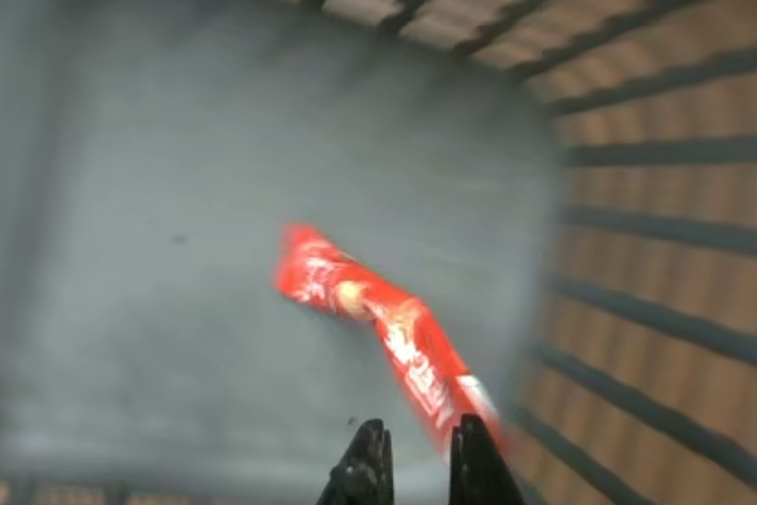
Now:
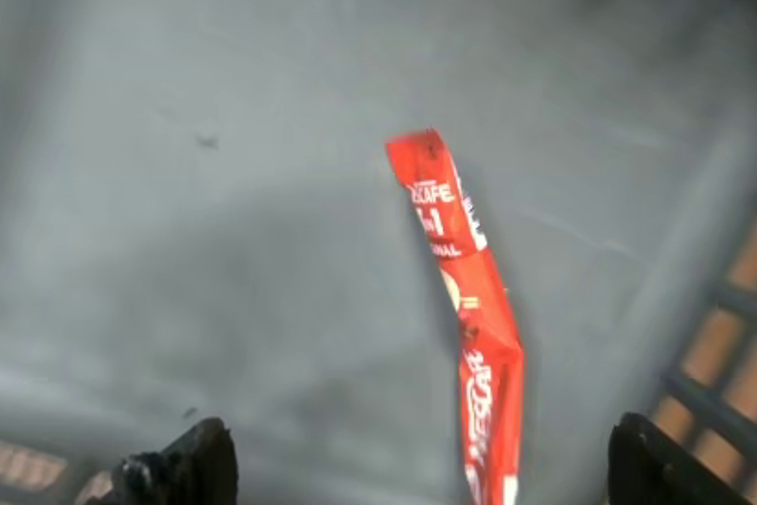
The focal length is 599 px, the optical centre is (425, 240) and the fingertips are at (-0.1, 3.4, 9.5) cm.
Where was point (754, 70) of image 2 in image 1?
[535, 133]
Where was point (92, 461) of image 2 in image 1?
[125, 486]
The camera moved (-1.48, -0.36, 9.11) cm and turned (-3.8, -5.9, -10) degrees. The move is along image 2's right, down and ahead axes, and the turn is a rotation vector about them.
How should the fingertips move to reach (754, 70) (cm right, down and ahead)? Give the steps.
Same point in image 1: (535, 133)
Lens distortion: small
Corrected for the turn = (535, 133) rotated by (3.8, 5.9, 10) degrees = (623, 115)
Shift in x = 623 - 754 = -131 px
Pixels from centre = 623 - 425 = 198 px
Depth = (focal length * move right - pixels from centre * move ahead) / shift = (599 * (-1.48) - 198 * 9.11) / (-131) = (-886.52 - 1803.78) / (-131) = -2690.3 / (-131) = 20.5 cm
Right of the camera ≈ 11.4 cm
Down from the camera ≈ -5.9 cm
From the fingertips = (right, down, depth) - fingertips = (11.4, -5.9, 20.5) - (-0.1, 3.4, 9.5) = (11.5, -9.3, 11.0) cm
If I closed now, would that point be between the fingertips? no
